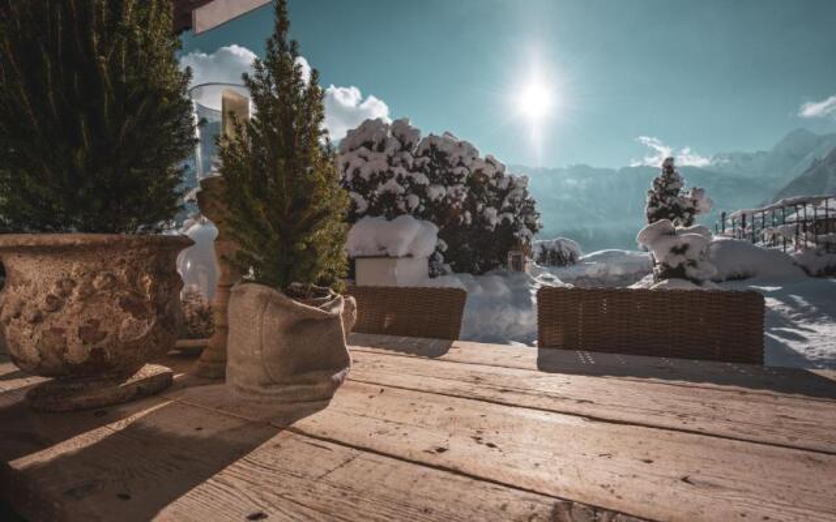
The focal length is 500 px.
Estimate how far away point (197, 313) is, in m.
0.935
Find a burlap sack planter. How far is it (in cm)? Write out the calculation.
Location: (288, 343)
Opposite edges: (227, 347), (345, 339)
Span in pixels = sqrt((345 - 227)^2 + (347 - 339)^2) = 118 px
Real span: about 14.8 cm
Distance from the camera = focal length * real span / span in pixels = 500 * 14.8 / 118 = 62.7 cm
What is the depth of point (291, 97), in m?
0.689
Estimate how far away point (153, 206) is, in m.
0.698
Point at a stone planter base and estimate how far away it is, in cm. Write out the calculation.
Location: (98, 390)
Opposite edges: (26, 401), (171, 379)
Span in pixels = sqrt((171 - 26)^2 + (401 - 379)^2) = 147 px
Real span: about 18.6 cm
Distance from the camera = focal length * real span / span in pixels = 500 * 18.6 / 147 = 63.3 cm
